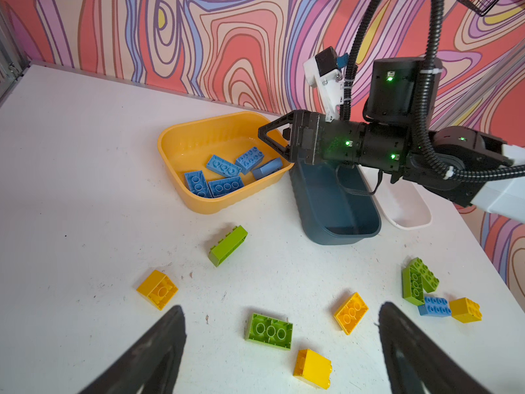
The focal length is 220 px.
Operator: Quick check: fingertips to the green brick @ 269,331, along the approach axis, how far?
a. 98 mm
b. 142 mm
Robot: b.
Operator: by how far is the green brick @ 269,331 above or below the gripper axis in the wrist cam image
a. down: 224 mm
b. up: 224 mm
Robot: a.
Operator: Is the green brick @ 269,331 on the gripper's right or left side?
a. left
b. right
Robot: a.
